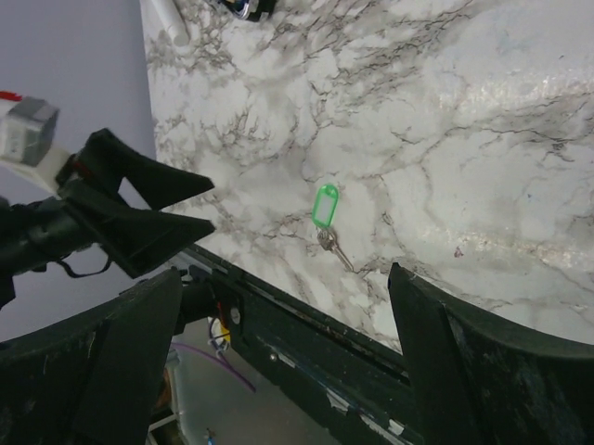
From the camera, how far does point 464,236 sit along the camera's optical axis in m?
0.27

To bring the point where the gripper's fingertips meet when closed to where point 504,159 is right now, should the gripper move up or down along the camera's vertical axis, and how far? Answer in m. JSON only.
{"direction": "up", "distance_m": 0.062}

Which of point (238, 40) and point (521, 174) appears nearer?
point (521, 174)

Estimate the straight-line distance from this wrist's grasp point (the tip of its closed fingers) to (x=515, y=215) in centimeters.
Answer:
17.2

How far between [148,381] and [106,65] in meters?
0.79

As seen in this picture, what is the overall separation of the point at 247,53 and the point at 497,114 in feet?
1.05

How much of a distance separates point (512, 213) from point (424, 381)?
173 millimetres

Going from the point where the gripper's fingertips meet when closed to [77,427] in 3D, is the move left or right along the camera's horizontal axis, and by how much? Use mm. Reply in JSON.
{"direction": "left", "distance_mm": 42}

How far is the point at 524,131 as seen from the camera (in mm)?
223

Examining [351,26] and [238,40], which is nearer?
[351,26]

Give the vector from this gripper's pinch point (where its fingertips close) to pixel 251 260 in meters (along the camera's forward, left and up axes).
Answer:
(0.376, 0.064, -0.031)

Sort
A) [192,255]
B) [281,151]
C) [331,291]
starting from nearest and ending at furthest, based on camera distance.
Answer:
[331,291] < [281,151] < [192,255]

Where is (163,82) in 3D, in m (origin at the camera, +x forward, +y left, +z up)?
(0.682, 0.256, 0.269)

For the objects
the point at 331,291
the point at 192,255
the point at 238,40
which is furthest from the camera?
the point at 192,255

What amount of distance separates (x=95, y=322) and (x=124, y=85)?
0.80 meters

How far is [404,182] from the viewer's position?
0.30 metres

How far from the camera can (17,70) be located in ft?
2.11

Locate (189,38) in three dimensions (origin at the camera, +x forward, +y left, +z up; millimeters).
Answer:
(565, 172, 291)

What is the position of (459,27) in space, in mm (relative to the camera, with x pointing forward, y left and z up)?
(243, -108, 133)

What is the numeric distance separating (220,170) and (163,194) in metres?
0.17

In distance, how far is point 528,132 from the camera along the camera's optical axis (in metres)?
0.22

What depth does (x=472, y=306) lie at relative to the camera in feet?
0.33

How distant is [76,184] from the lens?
282 millimetres

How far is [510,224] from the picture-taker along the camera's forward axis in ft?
0.78

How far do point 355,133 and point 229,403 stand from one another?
573 millimetres

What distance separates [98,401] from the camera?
8.7 cm

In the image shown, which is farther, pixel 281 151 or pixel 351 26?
pixel 281 151
